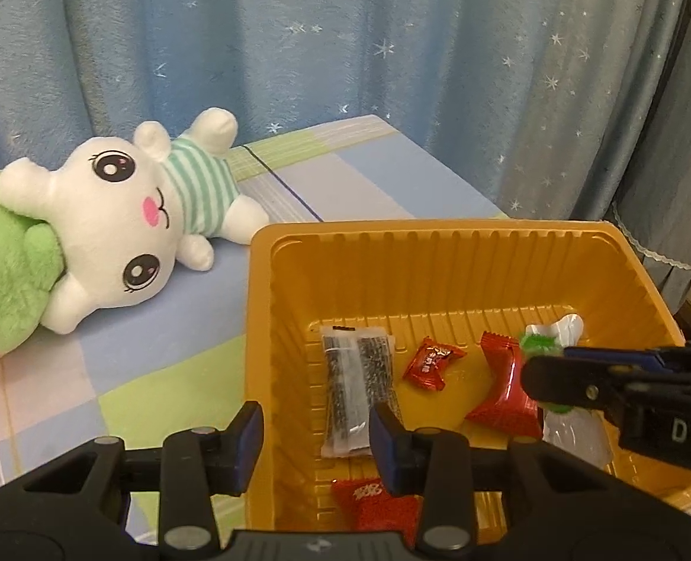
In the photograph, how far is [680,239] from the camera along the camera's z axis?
3.147 ft

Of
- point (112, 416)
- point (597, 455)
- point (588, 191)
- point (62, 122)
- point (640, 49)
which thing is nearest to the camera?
point (597, 455)

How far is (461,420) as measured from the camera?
0.258 metres

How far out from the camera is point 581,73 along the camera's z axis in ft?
2.860

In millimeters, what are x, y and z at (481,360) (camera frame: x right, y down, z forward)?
(93, 54, 289)

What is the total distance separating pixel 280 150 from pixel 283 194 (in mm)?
84

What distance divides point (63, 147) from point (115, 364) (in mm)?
243

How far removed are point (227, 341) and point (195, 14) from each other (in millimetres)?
396

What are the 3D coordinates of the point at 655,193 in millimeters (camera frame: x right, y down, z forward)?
(825, -241, 952)

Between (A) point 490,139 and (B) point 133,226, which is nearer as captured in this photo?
(B) point 133,226

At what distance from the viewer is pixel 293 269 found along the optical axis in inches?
10.91

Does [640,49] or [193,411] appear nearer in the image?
[193,411]

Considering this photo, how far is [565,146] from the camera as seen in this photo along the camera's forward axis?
101.6 cm

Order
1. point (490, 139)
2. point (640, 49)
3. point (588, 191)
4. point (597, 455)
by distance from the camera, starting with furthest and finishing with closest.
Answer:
point (588, 191)
point (640, 49)
point (490, 139)
point (597, 455)

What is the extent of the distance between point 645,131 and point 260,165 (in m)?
1.054

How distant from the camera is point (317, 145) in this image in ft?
1.548

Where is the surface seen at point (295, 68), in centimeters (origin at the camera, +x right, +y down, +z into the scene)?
(-5.7, -25.8, 49.1)

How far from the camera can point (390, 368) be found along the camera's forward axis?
0.263m

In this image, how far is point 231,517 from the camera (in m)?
0.211

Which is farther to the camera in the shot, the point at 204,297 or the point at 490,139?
the point at 490,139

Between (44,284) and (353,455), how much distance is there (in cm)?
22.4

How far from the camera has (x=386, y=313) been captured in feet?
1.019

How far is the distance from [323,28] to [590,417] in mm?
482
